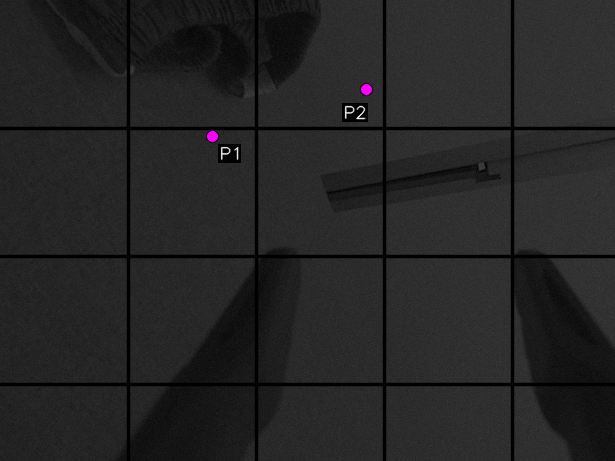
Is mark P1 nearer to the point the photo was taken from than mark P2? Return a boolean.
true
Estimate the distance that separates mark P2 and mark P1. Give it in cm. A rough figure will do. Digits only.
46
